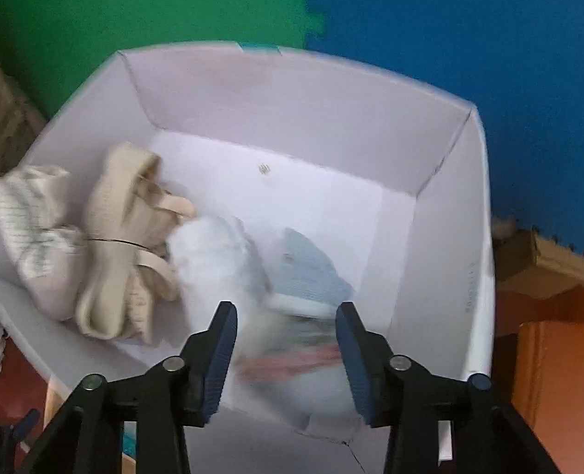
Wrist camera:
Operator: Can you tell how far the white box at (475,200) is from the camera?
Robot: Approx. 128 mm
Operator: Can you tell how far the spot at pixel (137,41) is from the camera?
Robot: Approx. 322 mm
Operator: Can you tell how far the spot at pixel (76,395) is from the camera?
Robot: Approx. 53 mm
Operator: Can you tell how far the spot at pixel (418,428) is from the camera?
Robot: Approx. 51 mm
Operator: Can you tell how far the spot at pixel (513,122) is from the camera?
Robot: Approx. 307 mm
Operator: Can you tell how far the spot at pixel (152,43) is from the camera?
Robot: Approx. 328 mm
